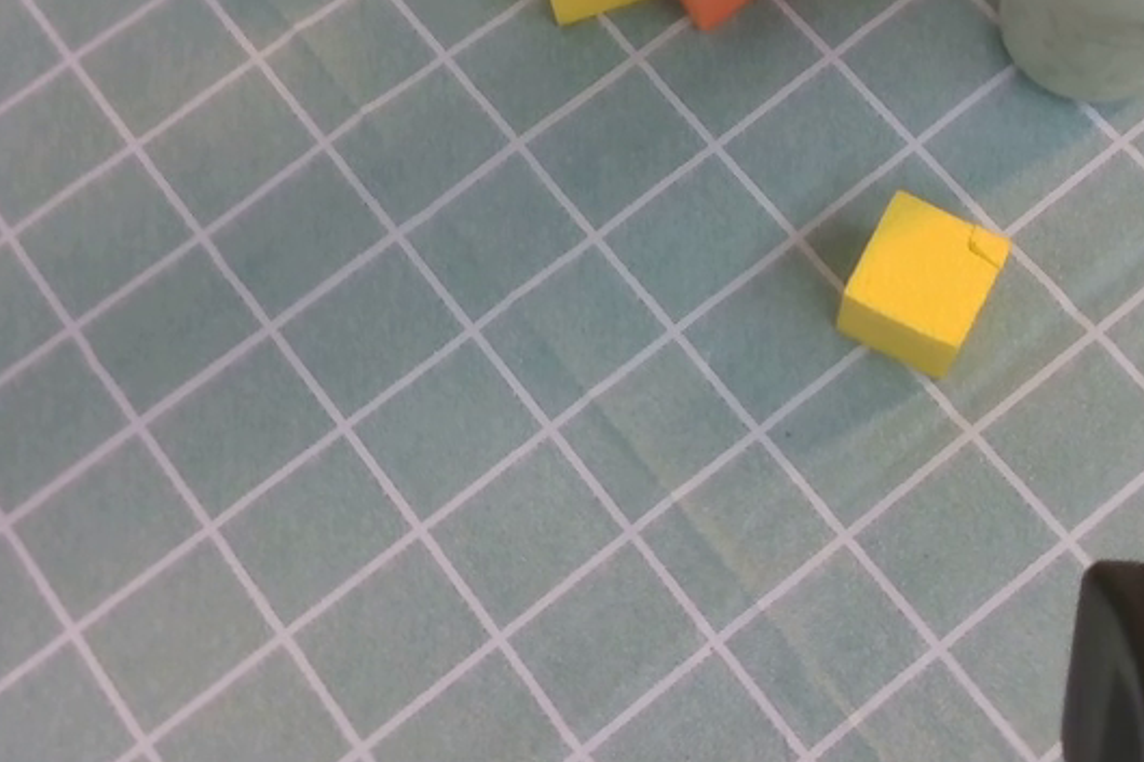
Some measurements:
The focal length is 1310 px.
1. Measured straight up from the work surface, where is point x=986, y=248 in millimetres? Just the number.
34
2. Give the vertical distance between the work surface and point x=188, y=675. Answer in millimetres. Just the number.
0
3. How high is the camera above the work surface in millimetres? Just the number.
377
